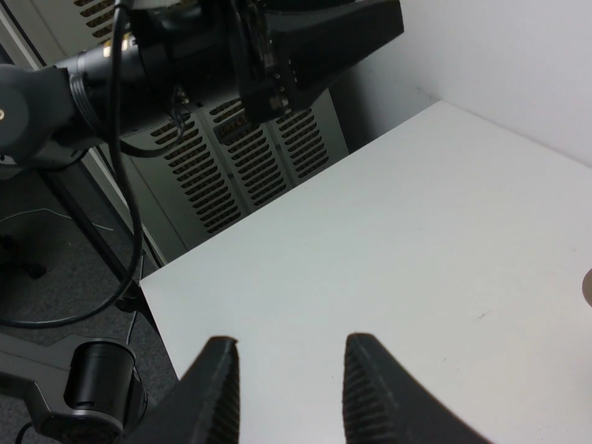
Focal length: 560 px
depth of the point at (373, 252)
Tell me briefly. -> Looks like 30.6 inches.
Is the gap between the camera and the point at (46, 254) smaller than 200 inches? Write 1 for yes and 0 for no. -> 1
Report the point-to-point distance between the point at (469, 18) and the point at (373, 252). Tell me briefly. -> That's roughly 14.3 inches.
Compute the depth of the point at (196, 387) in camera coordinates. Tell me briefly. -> Estimated at 3.6 inches.
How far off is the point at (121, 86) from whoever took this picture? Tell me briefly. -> The point at (121, 86) sits about 12.6 inches away.
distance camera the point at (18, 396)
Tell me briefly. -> It's about 20.0 inches away.
